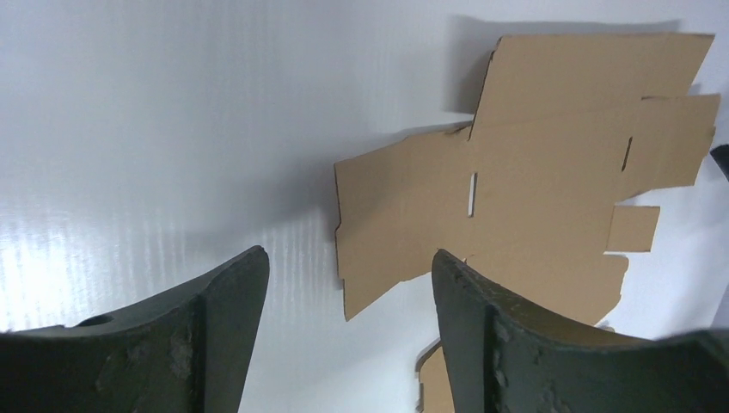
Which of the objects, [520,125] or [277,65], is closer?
[277,65]

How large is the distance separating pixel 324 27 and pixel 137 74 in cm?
7.7

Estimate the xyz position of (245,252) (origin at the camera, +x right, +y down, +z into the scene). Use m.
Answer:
(-0.042, 0.016, 0.132)

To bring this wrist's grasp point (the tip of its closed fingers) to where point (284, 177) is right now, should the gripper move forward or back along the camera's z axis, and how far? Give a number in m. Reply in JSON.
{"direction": "forward", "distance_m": 0.023}

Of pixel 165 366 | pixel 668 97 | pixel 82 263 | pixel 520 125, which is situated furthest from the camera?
pixel 668 97

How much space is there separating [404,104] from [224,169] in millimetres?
95

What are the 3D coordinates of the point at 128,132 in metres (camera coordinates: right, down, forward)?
(-0.088, -0.029, 0.138)

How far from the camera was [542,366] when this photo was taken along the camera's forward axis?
2.27 inches

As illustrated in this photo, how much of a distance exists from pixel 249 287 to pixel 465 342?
7.0 cm

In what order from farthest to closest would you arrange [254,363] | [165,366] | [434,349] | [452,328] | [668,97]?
[668,97]
[434,349]
[254,363]
[452,328]
[165,366]

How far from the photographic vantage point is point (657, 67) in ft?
0.952

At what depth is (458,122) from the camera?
0.696 ft

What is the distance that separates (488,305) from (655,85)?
0.320m

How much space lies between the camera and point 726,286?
561 mm

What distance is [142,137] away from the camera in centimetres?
14.1

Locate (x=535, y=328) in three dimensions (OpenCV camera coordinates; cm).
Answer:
(3.3, 2.3, 7.1)

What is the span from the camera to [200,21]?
0.138 metres

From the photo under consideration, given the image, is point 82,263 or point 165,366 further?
point 82,263

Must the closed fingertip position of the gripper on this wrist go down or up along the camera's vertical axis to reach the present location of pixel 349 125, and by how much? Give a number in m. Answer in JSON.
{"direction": "up", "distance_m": 0.058}

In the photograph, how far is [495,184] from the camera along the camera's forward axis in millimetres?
242

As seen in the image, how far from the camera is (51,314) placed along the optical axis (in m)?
0.144

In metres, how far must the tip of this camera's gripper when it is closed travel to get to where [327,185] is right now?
0.047

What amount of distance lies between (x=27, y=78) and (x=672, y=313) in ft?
2.155

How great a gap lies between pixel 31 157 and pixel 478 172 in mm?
214

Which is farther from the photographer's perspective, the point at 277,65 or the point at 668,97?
the point at 668,97

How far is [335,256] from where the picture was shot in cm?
20.0

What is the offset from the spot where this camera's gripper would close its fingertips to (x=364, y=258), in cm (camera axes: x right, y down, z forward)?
(0.6, 1.0, 5.9)
